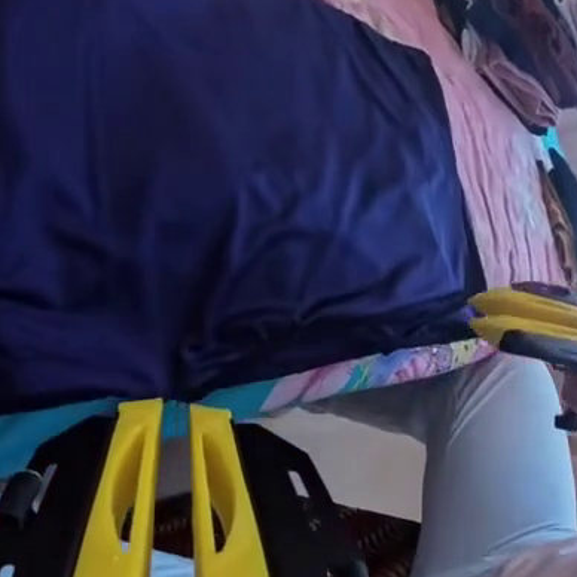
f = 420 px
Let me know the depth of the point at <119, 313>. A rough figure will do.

around 21 centimeters

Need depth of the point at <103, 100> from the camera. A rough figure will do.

around 21 centimeters

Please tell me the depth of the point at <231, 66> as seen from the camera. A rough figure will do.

around 29 centimeters

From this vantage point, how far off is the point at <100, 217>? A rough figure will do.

around 20 centimeters

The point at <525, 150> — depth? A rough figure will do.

around 83 centimeters

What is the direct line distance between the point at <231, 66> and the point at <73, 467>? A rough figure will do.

around 29 centimeters

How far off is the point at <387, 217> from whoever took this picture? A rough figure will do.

around 37 centimeters

